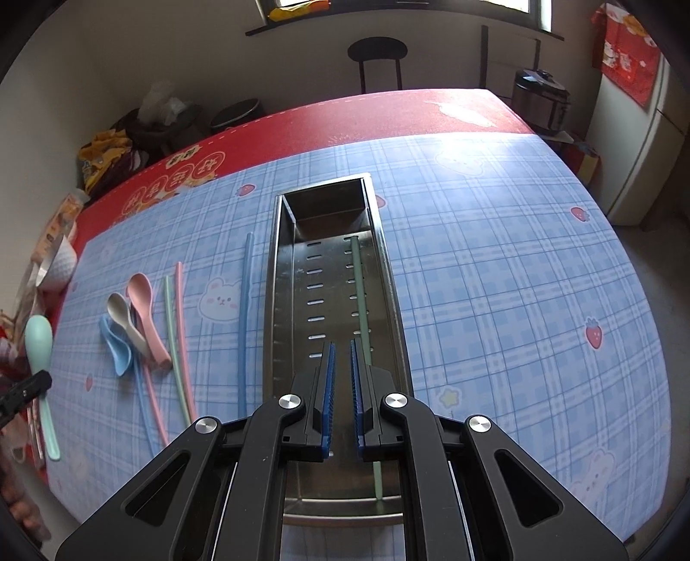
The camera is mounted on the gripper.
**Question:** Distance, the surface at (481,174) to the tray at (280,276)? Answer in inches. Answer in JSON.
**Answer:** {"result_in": 10.4}

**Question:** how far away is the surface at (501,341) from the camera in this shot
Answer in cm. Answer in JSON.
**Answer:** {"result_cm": 18.3}

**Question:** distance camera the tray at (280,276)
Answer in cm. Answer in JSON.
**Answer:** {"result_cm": 21.9}

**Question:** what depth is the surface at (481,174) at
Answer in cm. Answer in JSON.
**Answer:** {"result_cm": 27.4}

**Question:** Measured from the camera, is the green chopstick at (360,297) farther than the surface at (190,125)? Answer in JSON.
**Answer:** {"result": false}

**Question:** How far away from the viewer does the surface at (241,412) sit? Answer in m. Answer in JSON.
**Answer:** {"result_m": 0.193}

